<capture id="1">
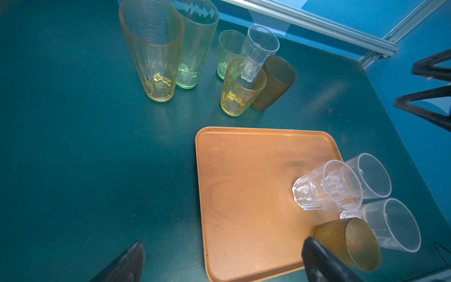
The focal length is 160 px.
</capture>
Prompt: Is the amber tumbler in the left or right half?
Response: right

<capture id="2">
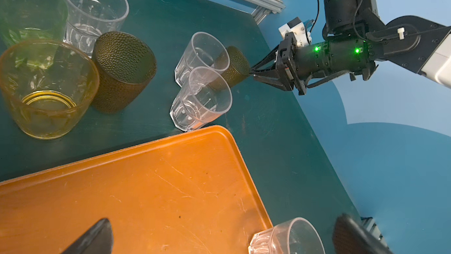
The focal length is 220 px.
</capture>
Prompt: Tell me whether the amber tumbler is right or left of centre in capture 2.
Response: left

